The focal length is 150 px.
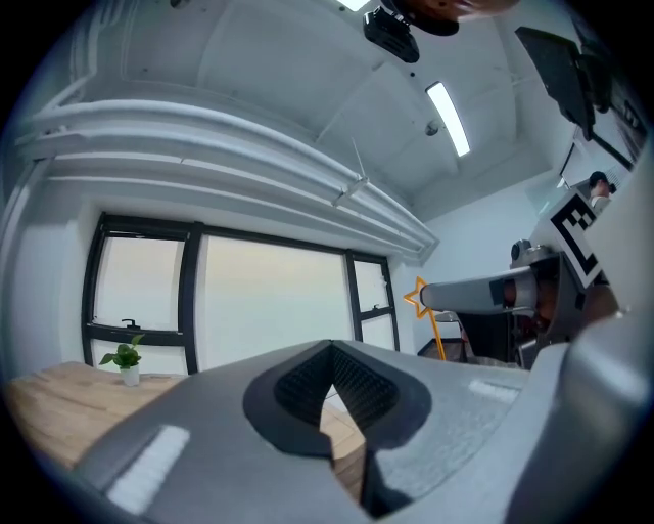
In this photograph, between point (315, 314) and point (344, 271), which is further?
point (344, 271)

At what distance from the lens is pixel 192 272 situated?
0.883 m

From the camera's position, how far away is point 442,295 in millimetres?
118

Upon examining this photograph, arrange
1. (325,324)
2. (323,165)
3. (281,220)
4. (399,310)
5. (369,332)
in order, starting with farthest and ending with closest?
1. (399,310)
2. (369,332)
3. (325,324)
4. (281,220)
5. (323,165)

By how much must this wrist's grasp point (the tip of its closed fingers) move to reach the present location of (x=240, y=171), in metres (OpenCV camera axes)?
(-0.614, -0.688, 0.785)

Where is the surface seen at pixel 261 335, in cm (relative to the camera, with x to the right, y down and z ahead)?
(-54.6, 59.0, 113.5)

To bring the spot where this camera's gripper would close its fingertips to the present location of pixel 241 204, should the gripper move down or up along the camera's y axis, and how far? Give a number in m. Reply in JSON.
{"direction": "up", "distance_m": 0.486}

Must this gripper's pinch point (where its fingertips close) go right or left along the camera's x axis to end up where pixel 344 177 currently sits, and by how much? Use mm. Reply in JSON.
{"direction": "right", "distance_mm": 114}

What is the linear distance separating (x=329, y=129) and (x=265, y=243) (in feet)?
5.321

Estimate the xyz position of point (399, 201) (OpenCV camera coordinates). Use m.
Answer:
(1.331, -1.161, 2.635)

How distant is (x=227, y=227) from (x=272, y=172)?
1.997 feet

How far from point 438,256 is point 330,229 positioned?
2327 millimetres

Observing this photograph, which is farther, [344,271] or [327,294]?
[344,271]

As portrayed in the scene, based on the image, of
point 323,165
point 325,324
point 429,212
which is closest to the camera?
point 323,165

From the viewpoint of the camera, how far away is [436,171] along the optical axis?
2.259 meters

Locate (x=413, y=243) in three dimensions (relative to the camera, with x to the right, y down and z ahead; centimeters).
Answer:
(151.2, -35.2, 252.3)

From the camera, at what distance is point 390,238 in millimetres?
2196

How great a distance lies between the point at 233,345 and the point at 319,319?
0.814 metres

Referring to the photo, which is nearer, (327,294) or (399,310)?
(327,294)

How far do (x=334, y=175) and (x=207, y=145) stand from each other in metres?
0.826

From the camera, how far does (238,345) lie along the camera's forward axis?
1.010 meters

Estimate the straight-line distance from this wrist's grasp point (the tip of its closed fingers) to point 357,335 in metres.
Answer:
1.758

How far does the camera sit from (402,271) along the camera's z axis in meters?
2.240

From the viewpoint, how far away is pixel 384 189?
235.9cm

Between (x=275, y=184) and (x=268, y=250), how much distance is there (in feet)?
1.933

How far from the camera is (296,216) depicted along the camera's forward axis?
1.282 metres

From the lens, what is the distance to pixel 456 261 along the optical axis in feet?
7.461
